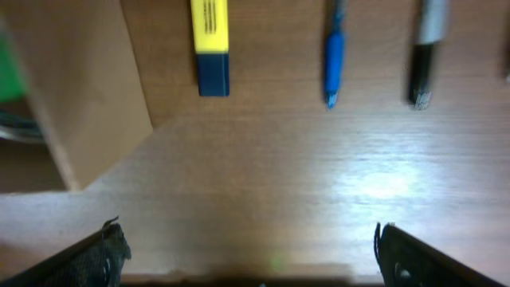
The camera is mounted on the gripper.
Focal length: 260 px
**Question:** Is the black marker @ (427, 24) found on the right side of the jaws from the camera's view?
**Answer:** Yes

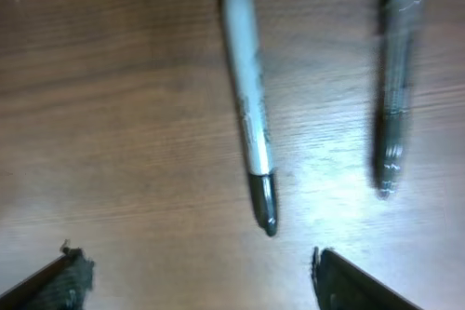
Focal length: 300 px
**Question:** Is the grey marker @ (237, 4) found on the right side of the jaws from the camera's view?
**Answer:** Yes

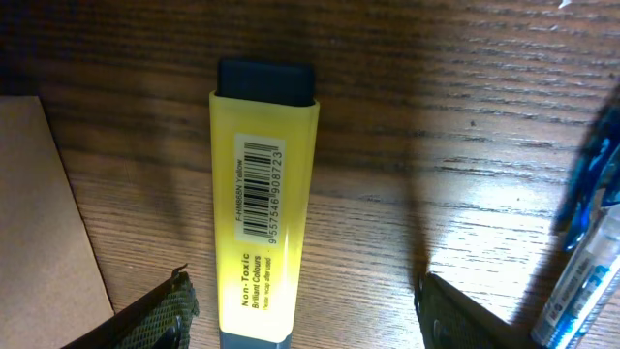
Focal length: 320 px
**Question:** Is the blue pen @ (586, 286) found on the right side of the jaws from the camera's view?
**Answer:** Yes

